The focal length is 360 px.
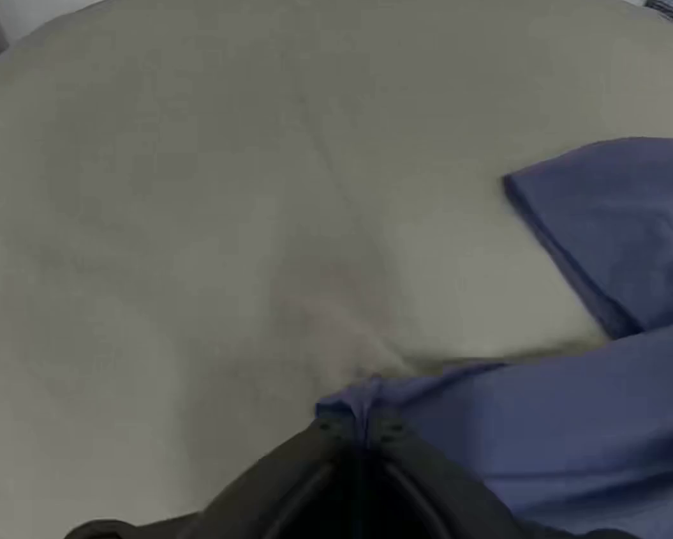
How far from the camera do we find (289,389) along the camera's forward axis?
0.414 ft

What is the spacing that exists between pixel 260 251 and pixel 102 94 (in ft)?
0.87

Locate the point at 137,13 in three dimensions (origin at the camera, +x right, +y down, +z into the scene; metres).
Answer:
(-0.341, -0.419, 0.444)

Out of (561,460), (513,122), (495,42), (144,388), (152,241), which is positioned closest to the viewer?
(561,460)

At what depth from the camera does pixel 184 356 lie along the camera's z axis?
0.442 ft

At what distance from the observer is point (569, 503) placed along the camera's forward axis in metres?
0.10

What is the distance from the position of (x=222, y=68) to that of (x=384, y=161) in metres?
0.18

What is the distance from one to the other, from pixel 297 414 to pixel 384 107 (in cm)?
18.5

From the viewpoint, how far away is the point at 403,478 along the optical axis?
7.2 cm

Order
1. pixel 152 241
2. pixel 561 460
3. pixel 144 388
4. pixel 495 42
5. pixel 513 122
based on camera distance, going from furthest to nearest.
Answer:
pixel 495 42
pixel 513 122
pixel 152 241
pixel 144 388
pixel 561 460

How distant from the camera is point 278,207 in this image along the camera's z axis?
0.17 m

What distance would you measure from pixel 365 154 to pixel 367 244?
60mm

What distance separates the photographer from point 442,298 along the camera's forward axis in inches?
5.56

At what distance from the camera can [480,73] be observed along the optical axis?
240 millimetres

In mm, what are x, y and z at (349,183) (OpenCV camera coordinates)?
(6, -43, 178)

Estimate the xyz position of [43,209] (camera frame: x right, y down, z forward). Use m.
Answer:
(-0.197, -0.037, 0.190)

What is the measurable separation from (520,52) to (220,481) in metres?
0.38

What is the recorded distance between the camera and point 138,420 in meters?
0.12

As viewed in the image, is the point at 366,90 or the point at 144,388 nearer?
the point at 144,388

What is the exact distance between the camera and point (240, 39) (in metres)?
0.30

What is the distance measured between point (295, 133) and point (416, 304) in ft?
0.41

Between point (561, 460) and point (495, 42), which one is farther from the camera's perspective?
point (495, 42)

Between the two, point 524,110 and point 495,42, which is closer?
point 524,110
